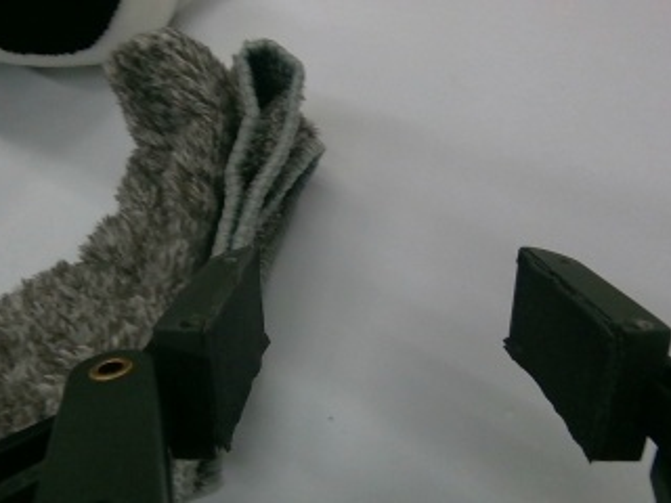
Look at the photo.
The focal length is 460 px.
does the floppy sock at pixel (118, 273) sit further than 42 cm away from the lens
no
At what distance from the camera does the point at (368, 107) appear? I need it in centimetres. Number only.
20.8
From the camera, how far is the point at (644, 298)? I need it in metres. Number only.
0.144
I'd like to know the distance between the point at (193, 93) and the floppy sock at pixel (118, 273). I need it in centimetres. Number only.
7.6
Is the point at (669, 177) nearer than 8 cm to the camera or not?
no
